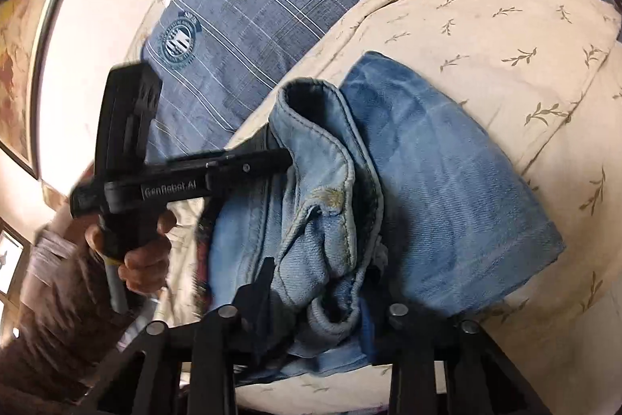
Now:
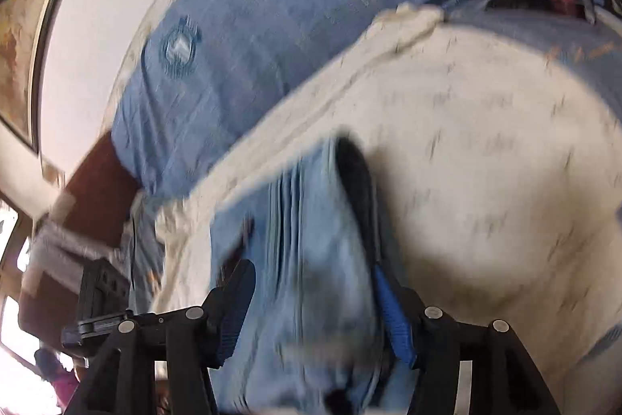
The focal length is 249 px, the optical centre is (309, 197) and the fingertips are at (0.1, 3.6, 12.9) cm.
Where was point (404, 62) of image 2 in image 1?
[402, 1]
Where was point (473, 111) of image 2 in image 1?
[471, 9]
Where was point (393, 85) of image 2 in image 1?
[395, 17]
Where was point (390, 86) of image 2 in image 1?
[392, 18]
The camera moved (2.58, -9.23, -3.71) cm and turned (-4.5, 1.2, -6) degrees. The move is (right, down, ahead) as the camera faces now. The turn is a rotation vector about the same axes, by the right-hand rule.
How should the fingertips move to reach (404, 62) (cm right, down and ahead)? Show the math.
Match in image 1: (402, 1)
Lens distortion: too large to triangulate
Depth by eye ≈ 25.0 cm
Right of the camera ≈ 11.5 cm
Down from the camera ≈ -16.2 cm
Offset = (right, down, depth) - fingertips = (11.5, -16.2, 25.0) - (0.1, 3.6, 12.9) = (11.4, -19.8, 12.1) cm
Is that point where the fingertips would close? no
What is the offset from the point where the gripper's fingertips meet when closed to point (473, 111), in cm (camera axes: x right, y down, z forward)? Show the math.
Match in image 1: (471, 9)
Lens distortion: too large to triangulate
Depth by eye ≈ 16.2 cm
Right of the camera ≈ 13.5 cm
Down from the camera ≈ -7.0 cm
Offset = (right, down, depth) - fingertips = (13.5, -7.0, 16.2) - (0.1, 3.6, 12.9) = (13.4, -10.6, 3.3) cm
Is that point where the fingertips would close? no
